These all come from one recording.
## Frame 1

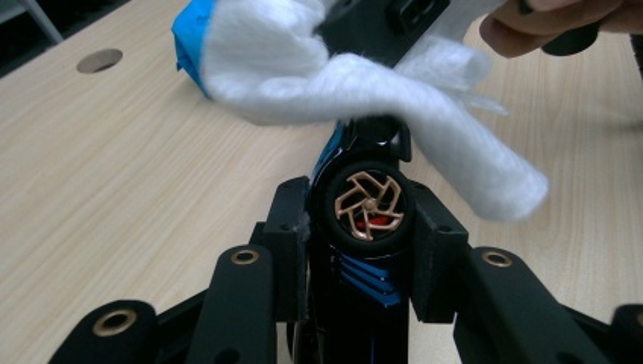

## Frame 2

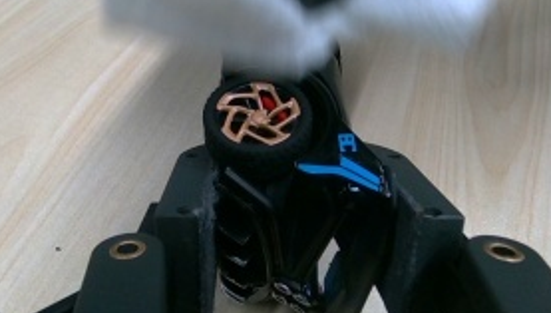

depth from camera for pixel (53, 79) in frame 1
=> approx. 346 mm
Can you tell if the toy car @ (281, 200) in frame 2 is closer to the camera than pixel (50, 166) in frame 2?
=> yes
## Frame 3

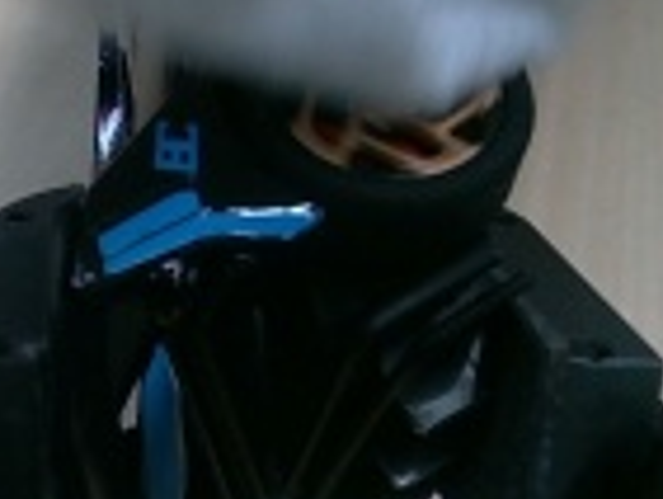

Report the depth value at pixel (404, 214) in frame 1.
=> approx. 87 mm
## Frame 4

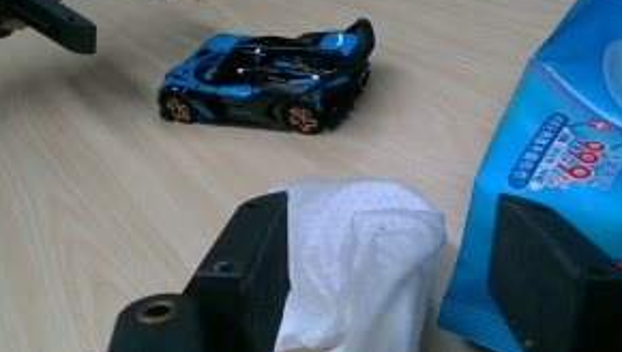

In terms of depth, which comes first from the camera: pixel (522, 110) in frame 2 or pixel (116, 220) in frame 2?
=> pixel (116, 220) in frame 2
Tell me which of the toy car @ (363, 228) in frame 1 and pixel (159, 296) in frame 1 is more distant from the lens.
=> pixel (159, 296) in frame 1
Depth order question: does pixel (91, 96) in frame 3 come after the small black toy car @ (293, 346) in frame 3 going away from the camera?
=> yes
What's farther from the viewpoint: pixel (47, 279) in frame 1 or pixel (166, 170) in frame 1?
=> pixel (166, 170) in frame 1
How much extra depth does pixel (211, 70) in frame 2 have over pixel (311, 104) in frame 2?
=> approx. 95 mm
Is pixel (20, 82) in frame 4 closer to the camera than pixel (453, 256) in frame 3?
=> no
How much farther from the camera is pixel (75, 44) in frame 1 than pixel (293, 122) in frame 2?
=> 304 mm
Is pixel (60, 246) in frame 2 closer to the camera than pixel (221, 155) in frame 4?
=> yes
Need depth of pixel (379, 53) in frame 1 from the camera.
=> approx. 93 mm
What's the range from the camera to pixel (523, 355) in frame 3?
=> approx. 78 mm
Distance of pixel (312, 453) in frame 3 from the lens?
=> approx. 80 mm
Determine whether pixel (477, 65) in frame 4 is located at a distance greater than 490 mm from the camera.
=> no
